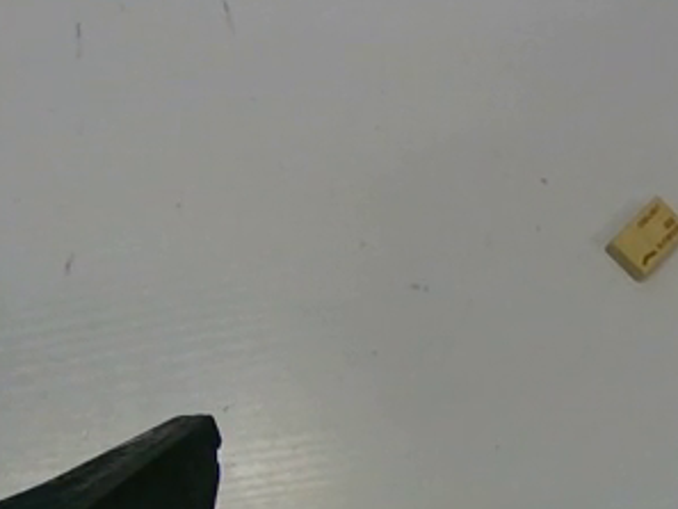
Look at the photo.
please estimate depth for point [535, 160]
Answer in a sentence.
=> From the viewpoint of this photo, point [535, 160] is 40.6 cm away.
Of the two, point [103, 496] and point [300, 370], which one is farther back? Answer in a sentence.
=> Of point [103, 496] and point [300, 370], the one sitting further away is point [300, 370].
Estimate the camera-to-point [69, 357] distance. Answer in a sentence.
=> Seen from the camera, point [69, 357] lies at a depth of 37.5 cm.
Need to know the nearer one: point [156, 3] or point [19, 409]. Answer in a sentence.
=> Of point [156, 3] and point [19, 409], nearest the camera position is point [19, 409].
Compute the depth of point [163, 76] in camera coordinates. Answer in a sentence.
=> Seen from the camera, point [163, 76] lies at a depth of 41.5 cm.
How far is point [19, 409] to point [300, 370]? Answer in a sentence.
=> In the real scene, point [19, 409] and point [300, 370] are separated by 10.8 cm, point to point.
